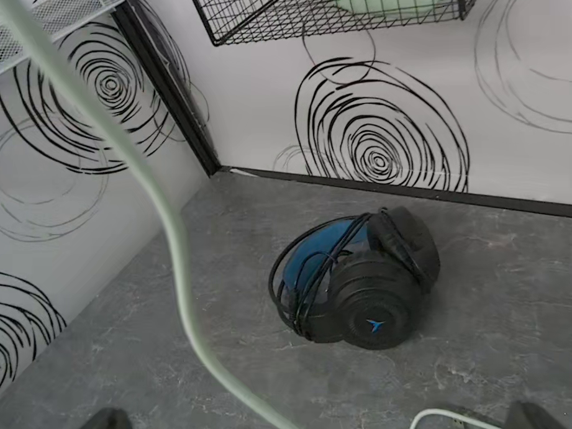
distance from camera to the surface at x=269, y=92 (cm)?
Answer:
About 74.2 cm.
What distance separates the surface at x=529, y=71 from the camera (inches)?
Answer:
About 17.6 in.
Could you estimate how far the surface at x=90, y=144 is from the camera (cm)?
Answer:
About 79.2 cm.
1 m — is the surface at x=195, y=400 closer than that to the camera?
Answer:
Yes.
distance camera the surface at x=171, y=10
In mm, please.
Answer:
About 757 mm.
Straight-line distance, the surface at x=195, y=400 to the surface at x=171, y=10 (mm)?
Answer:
About 612 mm.
